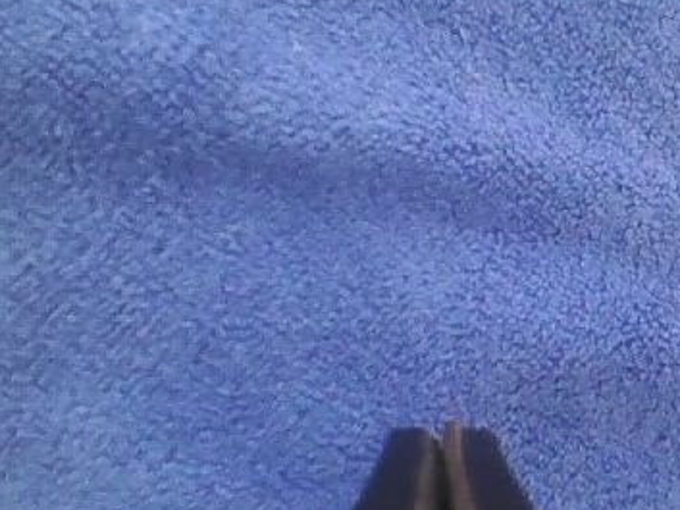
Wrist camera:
Q: So how far away from us is the point at (274, 16) in this picture? Report lengths in millimeters. Leave out the unit.
A: 116
Q: If I'm looking through this camera, how far away is the point at (79, 487)? Report lengths in millimeters. Leave out the unit.
A: 117
Q: How much farther into the scene does the point at (544, 464) lie than the point at (114, 170)? Report lengths in millimeters. Leave out the unit.
A: 21
Q: Estimate the real-world distance between the point at (274, 16) and the point at (380, 131). Report lengths in millimeters. Leave out the unit.
A: 19
Q: How far into the scene is the point at (79, 201), counting from the camera? Report lengths in millimeters. Leave out the unit.
A: 113
Q: What's the distance from my viewpoint to the point at (380, 131)? Report lengths in millimeters. Leave out the unit.
A: 119
Q: Is the camera more than 280 mm away from the point at (37, 141)?
A: No
